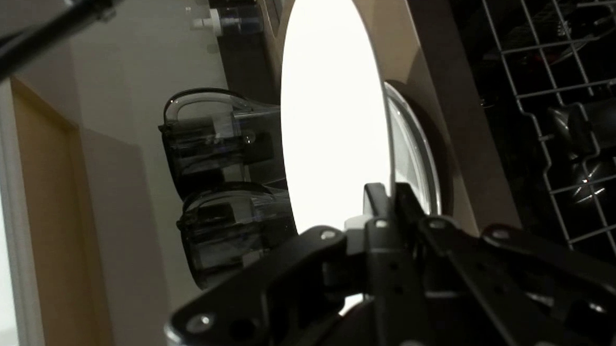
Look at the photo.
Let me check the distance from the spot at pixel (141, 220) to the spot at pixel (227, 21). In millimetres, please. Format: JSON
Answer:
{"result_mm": 480}
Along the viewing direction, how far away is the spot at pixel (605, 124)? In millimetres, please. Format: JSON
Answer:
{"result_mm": 416}
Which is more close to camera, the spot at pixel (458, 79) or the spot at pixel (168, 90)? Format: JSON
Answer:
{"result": "spot at pixel (458, 79)"}
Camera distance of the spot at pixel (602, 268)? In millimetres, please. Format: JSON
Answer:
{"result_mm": 101}
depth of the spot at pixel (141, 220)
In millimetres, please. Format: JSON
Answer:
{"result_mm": 849}
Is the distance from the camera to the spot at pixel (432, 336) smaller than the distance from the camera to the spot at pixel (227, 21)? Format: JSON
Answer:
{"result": true}
